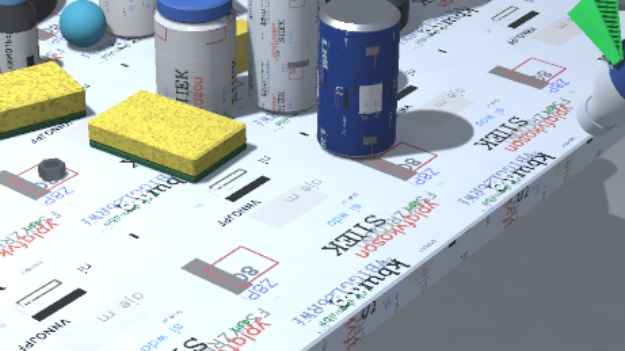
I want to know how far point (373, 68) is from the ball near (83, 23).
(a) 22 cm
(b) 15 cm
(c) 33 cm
(c)
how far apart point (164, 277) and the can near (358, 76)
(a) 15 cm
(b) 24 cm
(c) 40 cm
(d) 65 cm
(b)
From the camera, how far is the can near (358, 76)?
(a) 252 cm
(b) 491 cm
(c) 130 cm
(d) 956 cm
(c)
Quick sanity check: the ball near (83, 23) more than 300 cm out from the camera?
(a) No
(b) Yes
(a)
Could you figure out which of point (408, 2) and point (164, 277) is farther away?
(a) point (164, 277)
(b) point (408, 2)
(b)
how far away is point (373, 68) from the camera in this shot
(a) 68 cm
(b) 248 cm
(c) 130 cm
(c)
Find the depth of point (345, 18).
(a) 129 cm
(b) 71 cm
(a)
